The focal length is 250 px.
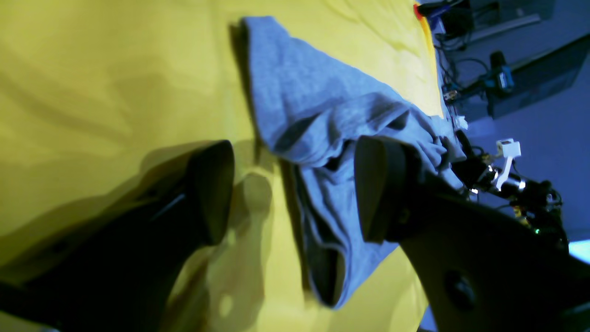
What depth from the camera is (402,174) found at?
7.6 centimetres

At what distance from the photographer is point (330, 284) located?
0.156 m
